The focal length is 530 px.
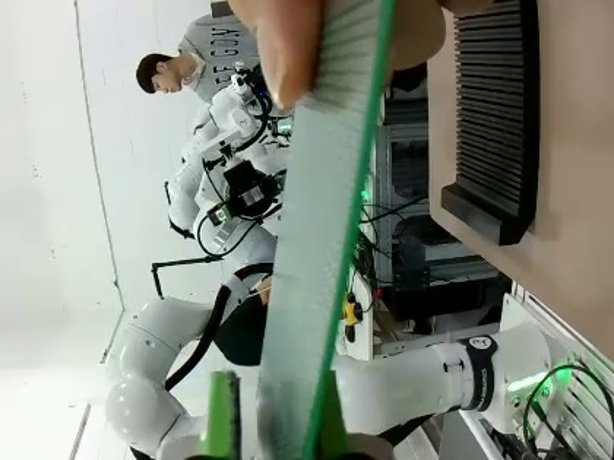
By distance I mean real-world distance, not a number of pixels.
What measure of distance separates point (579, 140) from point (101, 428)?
3934 millimetres

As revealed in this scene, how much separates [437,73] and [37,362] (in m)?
4.684

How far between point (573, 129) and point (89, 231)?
4.903 metres

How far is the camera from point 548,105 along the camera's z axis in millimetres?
536

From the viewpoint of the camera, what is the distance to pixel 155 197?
4834mm

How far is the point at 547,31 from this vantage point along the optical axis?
51.0 cm

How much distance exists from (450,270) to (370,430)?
153.6 centimetres

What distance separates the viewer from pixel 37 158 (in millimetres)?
4396

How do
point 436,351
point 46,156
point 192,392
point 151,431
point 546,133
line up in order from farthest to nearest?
point 46,156 → point 192,392 → point 436,351 → point 151,431 → point 546,133

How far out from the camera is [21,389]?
3.934m

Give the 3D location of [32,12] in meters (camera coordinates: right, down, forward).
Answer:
(-2.369, -1.968, 3.932)

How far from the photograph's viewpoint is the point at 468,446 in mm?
1011

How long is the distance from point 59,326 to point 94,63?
2.726m

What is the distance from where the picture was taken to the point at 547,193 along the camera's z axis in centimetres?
56.3

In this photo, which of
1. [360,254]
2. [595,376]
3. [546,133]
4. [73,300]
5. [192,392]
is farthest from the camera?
[73,300]

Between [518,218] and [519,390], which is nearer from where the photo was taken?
[518,218]

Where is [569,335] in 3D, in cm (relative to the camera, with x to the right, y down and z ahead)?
(42.2, 16.2, 75.9)

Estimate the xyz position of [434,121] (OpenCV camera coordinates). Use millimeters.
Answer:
(214, -180, 848)

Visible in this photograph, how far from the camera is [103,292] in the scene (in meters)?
5.039

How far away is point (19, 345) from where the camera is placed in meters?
4.563

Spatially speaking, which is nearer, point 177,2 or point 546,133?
point 546,133

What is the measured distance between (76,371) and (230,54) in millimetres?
3248

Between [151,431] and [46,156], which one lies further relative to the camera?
[46,156]
